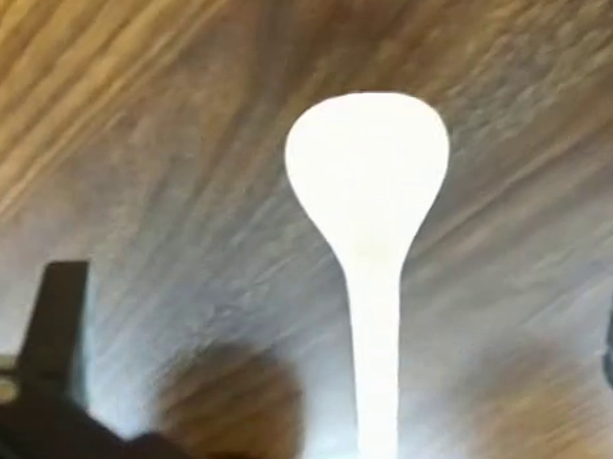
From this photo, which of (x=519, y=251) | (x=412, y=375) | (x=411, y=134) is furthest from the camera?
(x=412, y=375)

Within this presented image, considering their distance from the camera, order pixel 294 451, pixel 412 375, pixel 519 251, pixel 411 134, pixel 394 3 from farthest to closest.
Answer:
1. pixel 294 451
2. pixel 412 375
3. pixel 519 251
4. pixel 411 134
5. pixel 394 3

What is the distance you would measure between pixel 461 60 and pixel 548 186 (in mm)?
45

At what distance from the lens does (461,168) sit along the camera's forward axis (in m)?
0.25

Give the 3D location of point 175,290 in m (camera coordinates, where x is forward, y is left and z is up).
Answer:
(0.274, 0.038, -0.017)

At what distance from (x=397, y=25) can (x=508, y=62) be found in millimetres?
28

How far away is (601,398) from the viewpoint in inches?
12.04

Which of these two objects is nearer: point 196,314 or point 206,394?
point 196,314

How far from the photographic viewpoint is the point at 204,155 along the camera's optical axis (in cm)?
24.5

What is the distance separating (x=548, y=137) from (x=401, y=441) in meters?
0.12

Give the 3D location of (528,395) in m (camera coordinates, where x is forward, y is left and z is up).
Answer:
(0.304, -0.065, -0.050)

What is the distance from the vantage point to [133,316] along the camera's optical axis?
280mm

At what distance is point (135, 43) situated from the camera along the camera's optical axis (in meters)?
0.22

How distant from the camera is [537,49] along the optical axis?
23.0cm

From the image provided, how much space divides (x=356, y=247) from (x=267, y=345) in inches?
1.79

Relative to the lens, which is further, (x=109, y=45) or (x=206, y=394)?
(x=206, y=394)

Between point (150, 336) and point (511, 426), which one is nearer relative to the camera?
point (150, 336)

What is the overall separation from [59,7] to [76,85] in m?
0.02

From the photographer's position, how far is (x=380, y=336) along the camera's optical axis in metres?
0.29

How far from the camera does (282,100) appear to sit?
0.774 ft

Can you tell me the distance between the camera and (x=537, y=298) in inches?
11.01

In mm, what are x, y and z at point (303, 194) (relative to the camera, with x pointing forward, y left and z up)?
(253, 1, 9)
